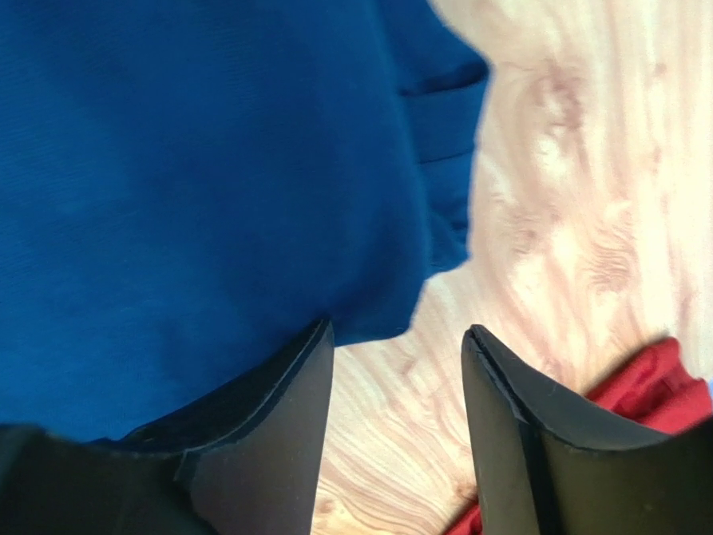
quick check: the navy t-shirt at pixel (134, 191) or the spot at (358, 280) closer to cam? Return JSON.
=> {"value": "navy t-shirt at pixel (134, 191)"}
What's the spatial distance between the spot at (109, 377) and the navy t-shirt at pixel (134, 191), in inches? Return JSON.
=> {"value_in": 2.2}
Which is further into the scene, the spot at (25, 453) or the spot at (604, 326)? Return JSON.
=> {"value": "spot at (604, 326)"}
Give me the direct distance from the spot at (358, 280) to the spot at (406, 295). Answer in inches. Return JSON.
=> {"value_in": 0.7}
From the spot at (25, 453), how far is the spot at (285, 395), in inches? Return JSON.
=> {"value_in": 2.3}
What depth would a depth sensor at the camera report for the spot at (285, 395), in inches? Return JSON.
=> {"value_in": 3.7}
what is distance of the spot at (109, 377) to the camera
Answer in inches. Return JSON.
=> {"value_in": 6.0}
